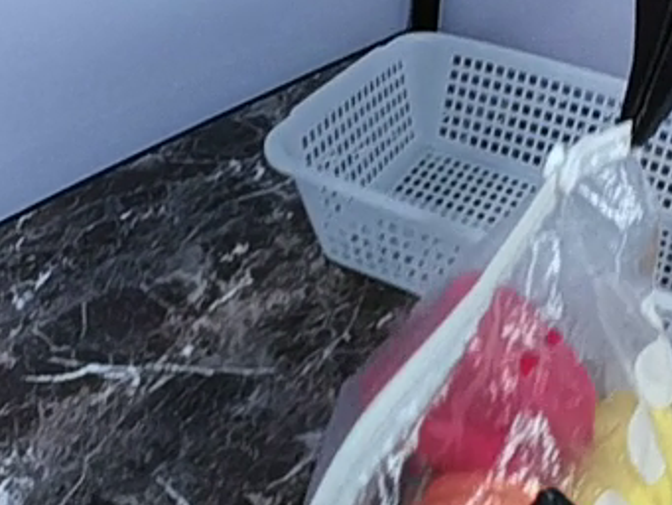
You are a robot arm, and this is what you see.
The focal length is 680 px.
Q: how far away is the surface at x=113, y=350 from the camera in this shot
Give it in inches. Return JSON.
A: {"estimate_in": 17.5}
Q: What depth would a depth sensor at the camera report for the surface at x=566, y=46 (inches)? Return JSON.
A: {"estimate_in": 31.8}
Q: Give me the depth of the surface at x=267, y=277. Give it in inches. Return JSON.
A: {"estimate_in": 19.8}
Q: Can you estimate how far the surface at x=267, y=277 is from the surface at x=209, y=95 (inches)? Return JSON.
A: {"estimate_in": 11.0}
